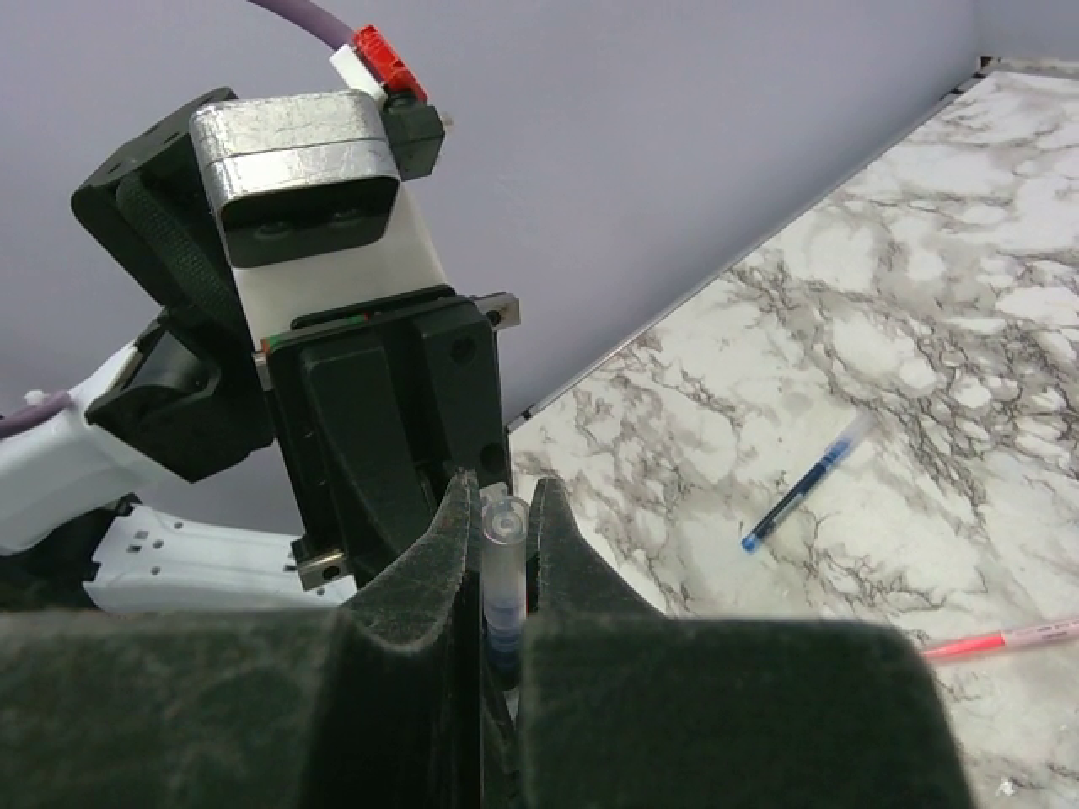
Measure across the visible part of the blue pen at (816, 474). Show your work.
Real size ≈ 14.5 cm
Edge pixels: (745, 550), (870, 417)
Size in the image = sqrt((870 - 745)^2 + (550 - 417)^2) = 183 px
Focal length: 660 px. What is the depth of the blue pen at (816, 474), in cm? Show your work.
Depth = focal length * real size / size in the image = 660 * 14.5 / 183 = 52.3 cm
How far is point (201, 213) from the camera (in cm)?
21.2
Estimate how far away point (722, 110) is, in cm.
67.3
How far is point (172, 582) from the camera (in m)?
0.425
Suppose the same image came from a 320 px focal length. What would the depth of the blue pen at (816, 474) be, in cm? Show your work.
Depth = focal length * real size / size in the image = 320 * 14.5 / 183 = 25.4 cm
